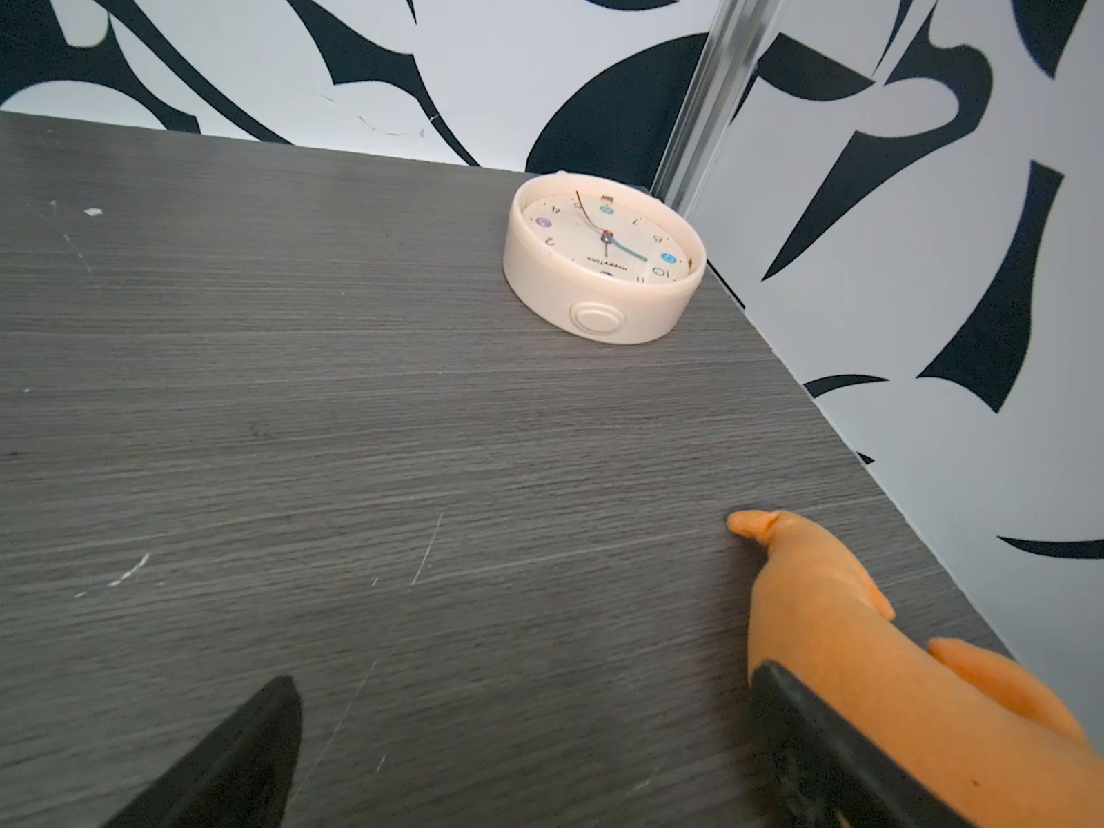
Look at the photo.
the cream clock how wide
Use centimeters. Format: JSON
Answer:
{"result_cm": 11.1}
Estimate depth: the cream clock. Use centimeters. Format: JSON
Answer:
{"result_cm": 26.6}
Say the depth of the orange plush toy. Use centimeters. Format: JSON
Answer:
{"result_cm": 11.0}
